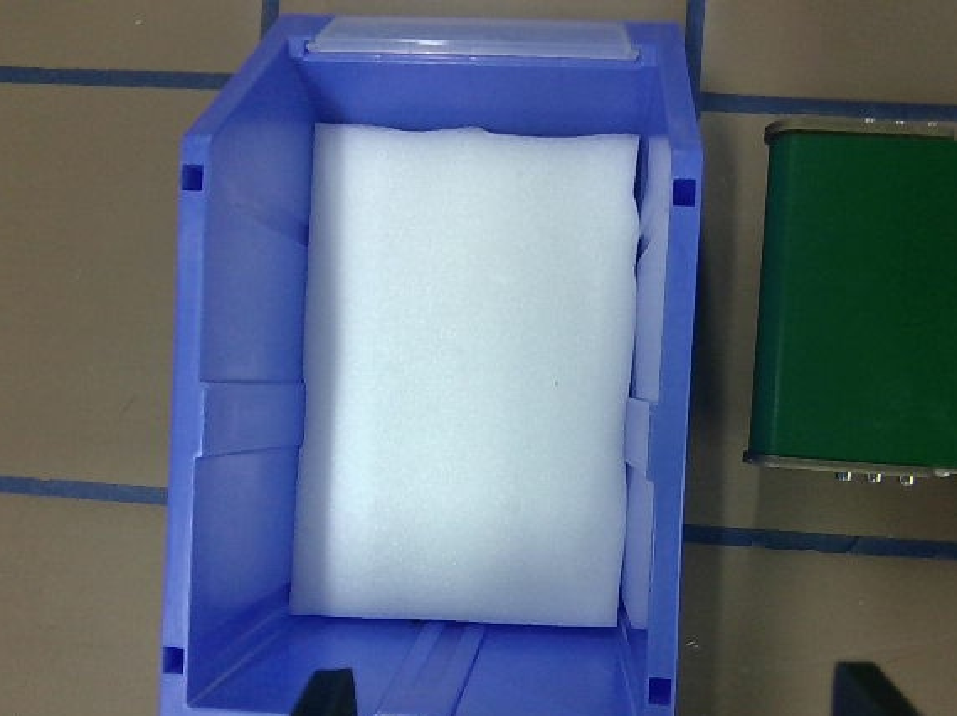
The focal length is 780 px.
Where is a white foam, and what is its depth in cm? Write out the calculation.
Position in the image: (473, 281)
Edges: (455, 619), (477, 130)
Apparent size = sqrt((477 - 455)**2 + (619 - 130)**2) = 489 px
Actual size ~ 24.7 cm
Distance from the camera = focal length * actual size / apparent size = 780 * 24.7 / 489 = 39.4 cm
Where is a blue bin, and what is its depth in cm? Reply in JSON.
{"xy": [449, 688], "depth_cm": 32.9}
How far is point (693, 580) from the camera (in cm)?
42.1
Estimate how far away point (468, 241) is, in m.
0.393
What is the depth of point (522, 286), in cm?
39.2
